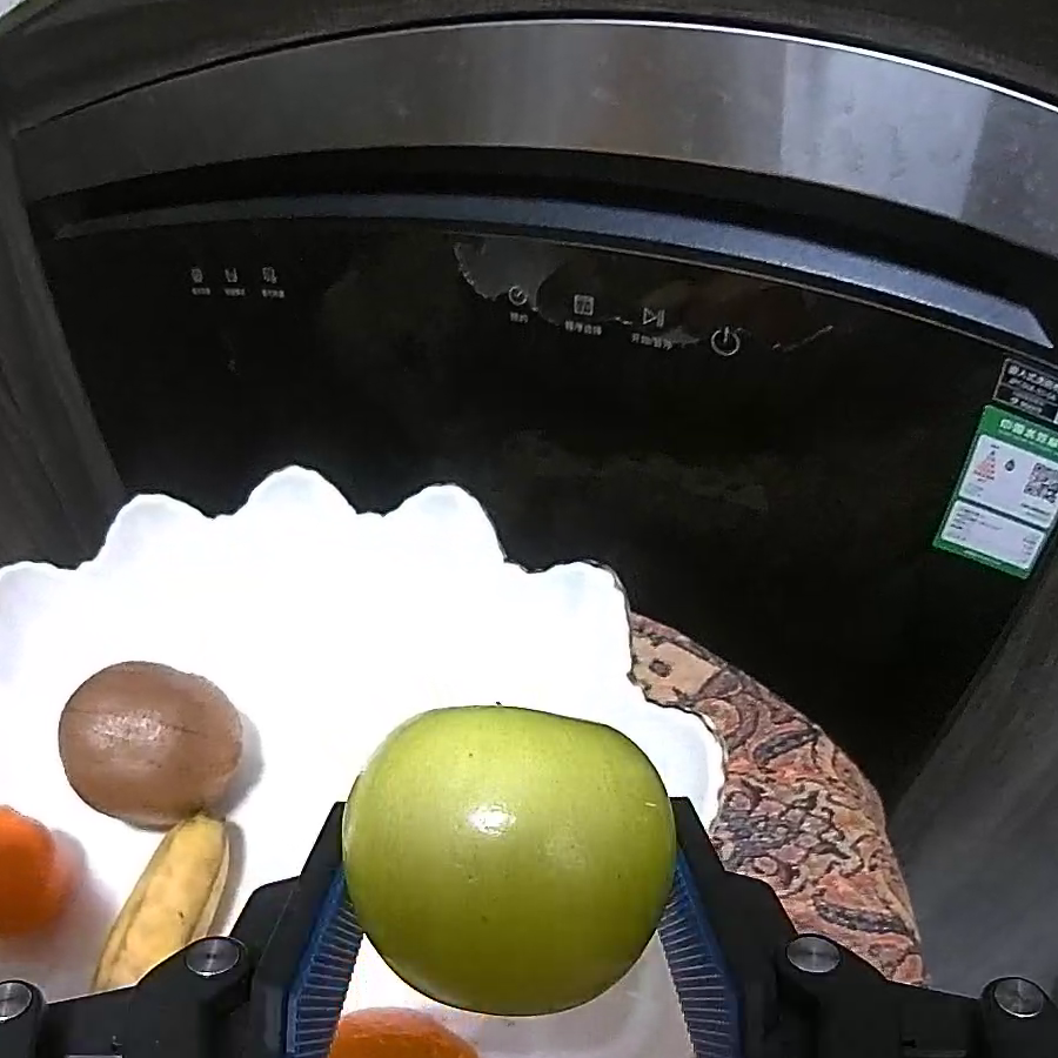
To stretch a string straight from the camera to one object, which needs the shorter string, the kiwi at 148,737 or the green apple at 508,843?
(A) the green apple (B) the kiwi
A
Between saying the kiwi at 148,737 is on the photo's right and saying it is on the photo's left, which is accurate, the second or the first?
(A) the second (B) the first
A
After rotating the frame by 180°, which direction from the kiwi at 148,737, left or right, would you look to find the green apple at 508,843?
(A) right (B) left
B
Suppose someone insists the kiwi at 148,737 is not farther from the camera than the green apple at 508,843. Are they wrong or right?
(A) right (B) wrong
B
